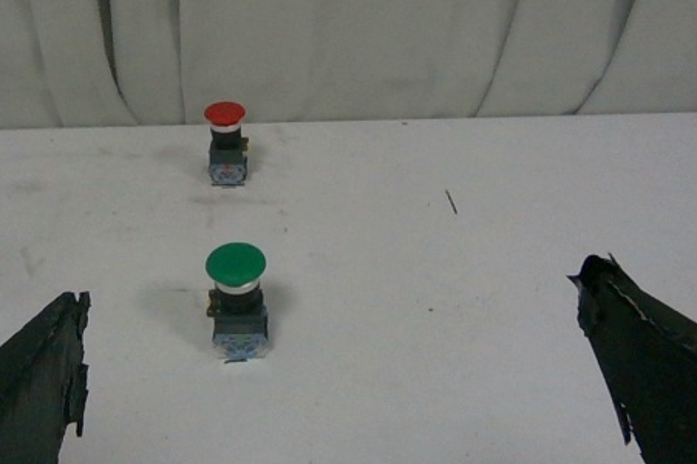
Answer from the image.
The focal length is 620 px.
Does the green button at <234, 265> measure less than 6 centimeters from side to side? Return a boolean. True
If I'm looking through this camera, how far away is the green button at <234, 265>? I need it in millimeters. Depth: 383 millimeters.
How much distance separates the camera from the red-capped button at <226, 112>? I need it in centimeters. It's 57.0 centimeters away.
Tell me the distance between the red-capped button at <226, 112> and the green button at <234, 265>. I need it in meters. They're about 0.217 meters apart.
